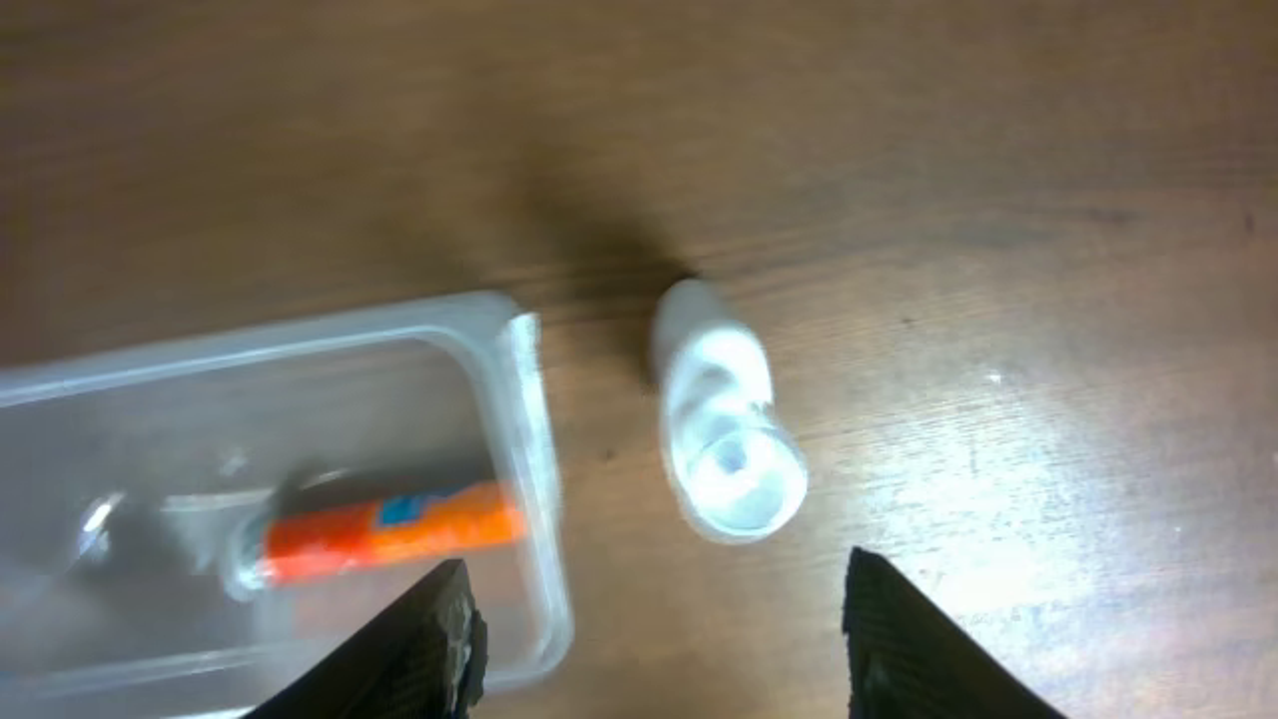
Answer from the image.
(1) Pulling the orange tube to centre it in the picture: is the leading edge its right or left side?
(A) left
(B) right
Solution: B
(2) If a scanner swept across the photo starting from its right edge, which would it reach first, the orange tube or the white bottle at [733, 458]?
(A) the white bottle
(B) the orange tube
Solution: A
(3) Subtracting the camera distance of the white bottle at [733, 458] from that of the orange tube, is the result positive or negative?
(A) negative
(B) positive
Solution: B
(4) Flicking between left and right images of a stereo camera here, which would appear to jump less: the white bottle at [733, 458] or the orange tube?
(A) the white bottle
(B) the orange tube
Solution: B
(5) If this photo were printed on thin paper and viewed from the back against a light, which side would the container at [362, 406] be on, left or right?
(A) right
(B) left
Solution: A
